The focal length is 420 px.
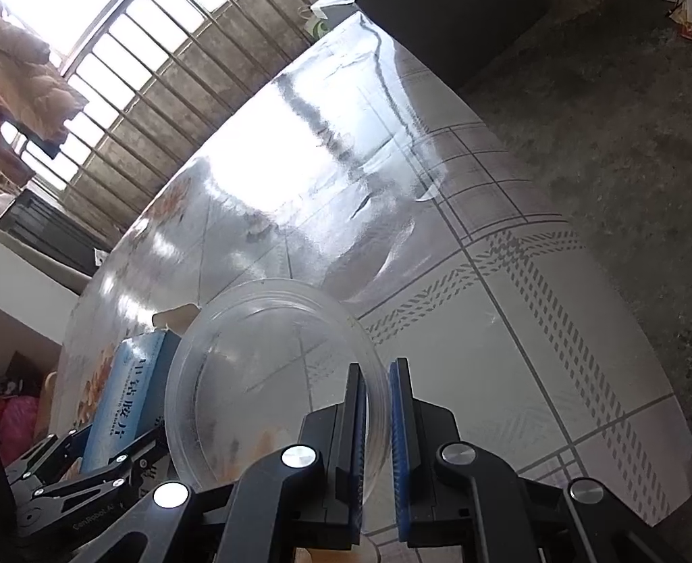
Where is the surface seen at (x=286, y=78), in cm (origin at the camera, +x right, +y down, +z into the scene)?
(-7.9, -26.0, 48.5)

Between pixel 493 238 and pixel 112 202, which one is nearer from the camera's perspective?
pixel 493 238

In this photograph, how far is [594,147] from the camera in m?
0.700

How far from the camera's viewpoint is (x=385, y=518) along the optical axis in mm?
138

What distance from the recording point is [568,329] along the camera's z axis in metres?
0.138

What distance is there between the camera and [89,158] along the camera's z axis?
7.029ft

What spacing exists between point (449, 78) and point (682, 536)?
3.847 feet

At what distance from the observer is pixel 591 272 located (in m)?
0.157

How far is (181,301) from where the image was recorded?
1.139ft

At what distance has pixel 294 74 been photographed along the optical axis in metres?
0.474

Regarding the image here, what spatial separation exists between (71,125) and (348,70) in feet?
7.878

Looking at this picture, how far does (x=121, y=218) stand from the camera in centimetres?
246.5

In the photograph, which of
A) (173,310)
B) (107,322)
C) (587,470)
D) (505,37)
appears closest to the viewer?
(587,470)

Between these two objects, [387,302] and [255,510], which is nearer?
[255,510]

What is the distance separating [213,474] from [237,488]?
88 millimetres

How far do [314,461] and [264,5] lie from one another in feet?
8.028

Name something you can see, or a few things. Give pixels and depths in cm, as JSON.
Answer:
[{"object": "bowl", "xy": [271, 370], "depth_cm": 22.4}, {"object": "box", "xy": [129, 397], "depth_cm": 24.5}]

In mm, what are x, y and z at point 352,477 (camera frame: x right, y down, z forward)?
(1, 40, 79)
